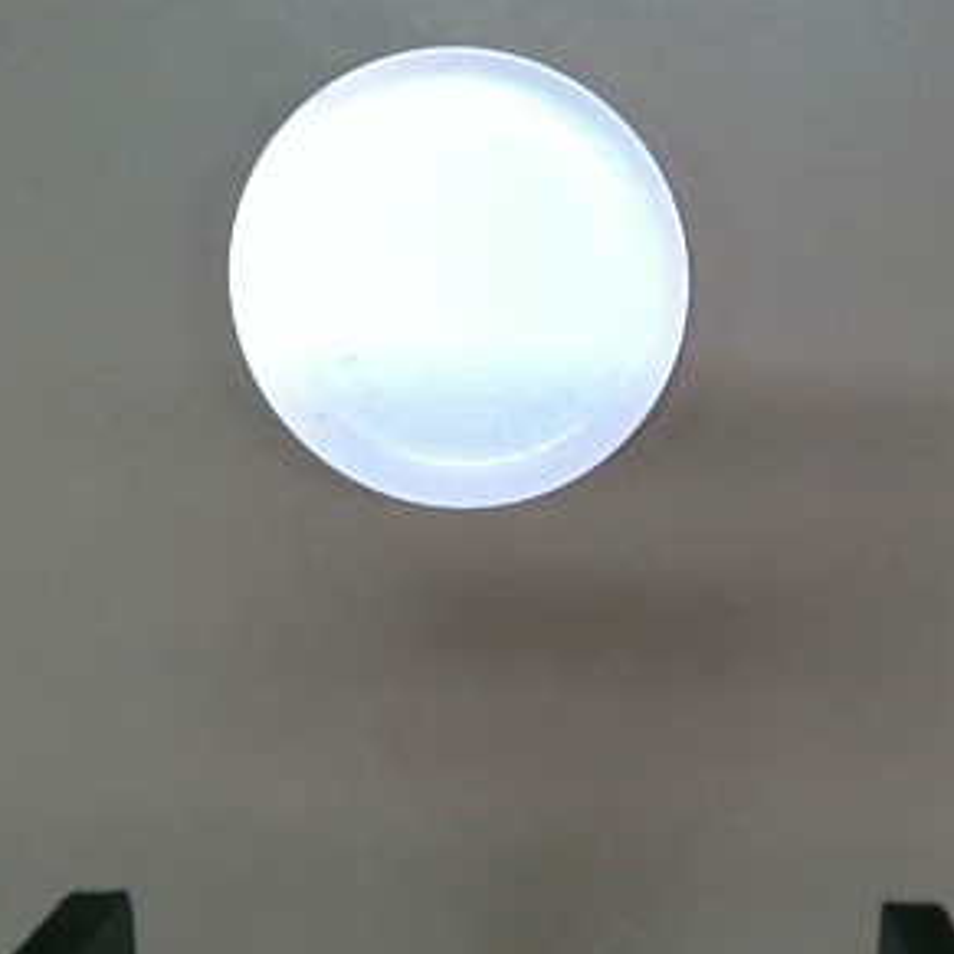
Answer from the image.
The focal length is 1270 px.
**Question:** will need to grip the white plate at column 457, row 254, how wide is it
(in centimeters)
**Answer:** 18.5 cm.

